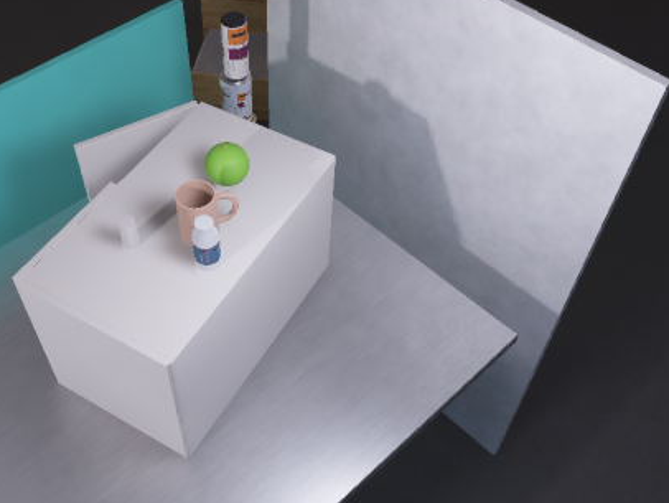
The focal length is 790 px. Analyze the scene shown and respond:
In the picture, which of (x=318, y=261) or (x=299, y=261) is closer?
(x=299, y=261)

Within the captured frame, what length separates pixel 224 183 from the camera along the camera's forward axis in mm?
1365

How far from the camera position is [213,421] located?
1431 mm

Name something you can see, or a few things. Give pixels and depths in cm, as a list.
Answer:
- bottle [206,244]: 122.2 cm
- can [234,45]: 158.7 cm
- mug [198,198]: 130.3 cm

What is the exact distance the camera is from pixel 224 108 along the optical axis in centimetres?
171.3

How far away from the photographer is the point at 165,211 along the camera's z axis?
1351 millimetres

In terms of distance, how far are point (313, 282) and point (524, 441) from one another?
0.996 meters

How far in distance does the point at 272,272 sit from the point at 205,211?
8.16 inches

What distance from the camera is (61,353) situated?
1351 mm

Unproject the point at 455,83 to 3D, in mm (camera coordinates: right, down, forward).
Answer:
(237, -331, 1581)

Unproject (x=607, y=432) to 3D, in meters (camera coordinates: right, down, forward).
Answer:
(0.786, 0.525, 2.327)

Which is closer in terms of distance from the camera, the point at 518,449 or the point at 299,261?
the point at 299,261

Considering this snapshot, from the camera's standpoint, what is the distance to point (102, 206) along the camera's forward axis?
4.433 feet

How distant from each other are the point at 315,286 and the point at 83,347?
54.0 cm

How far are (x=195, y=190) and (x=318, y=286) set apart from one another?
1.479 feet

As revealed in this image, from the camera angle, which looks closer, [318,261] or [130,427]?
[130,427]

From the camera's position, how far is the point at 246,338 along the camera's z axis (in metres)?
1.412

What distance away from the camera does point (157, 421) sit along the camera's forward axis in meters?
1.339
